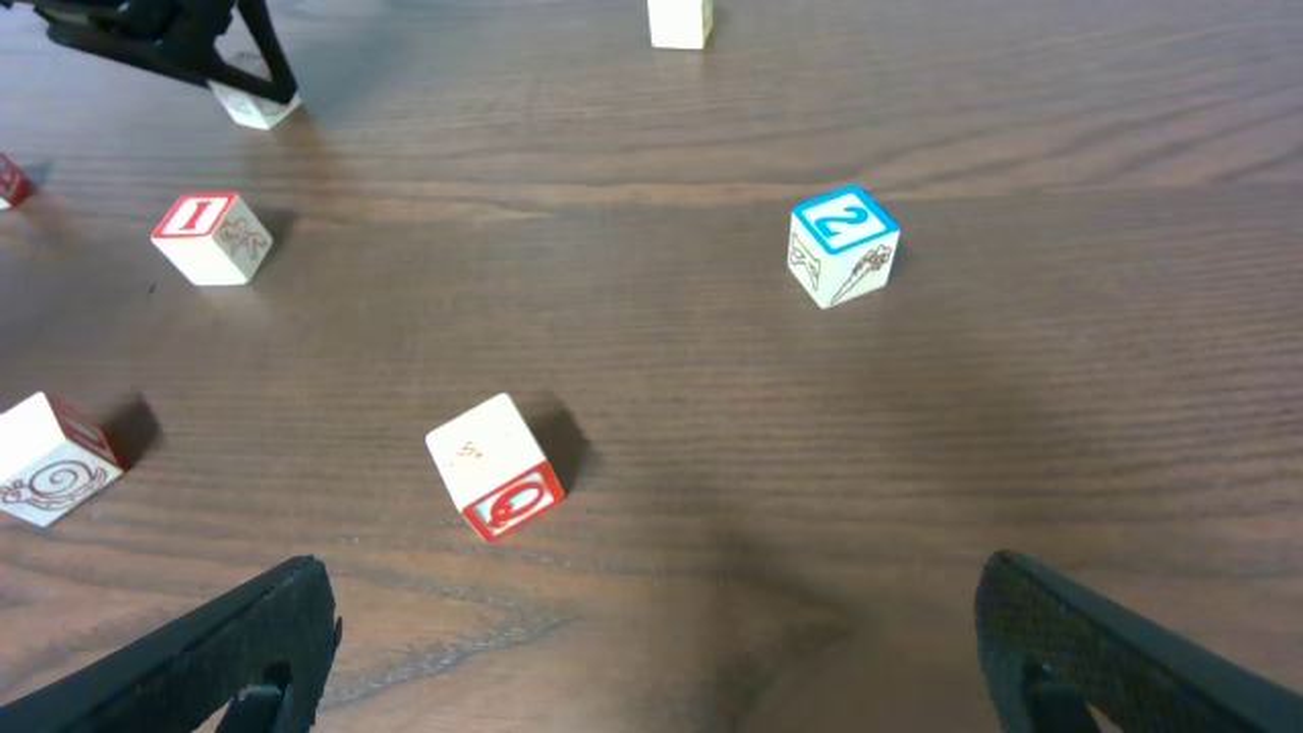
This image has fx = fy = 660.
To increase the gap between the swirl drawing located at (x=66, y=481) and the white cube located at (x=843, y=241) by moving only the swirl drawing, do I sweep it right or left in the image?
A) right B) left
B)
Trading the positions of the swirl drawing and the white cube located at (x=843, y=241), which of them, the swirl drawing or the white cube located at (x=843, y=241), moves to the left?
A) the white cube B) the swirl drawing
A)
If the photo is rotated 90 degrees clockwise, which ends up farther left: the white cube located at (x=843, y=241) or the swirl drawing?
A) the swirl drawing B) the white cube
A)
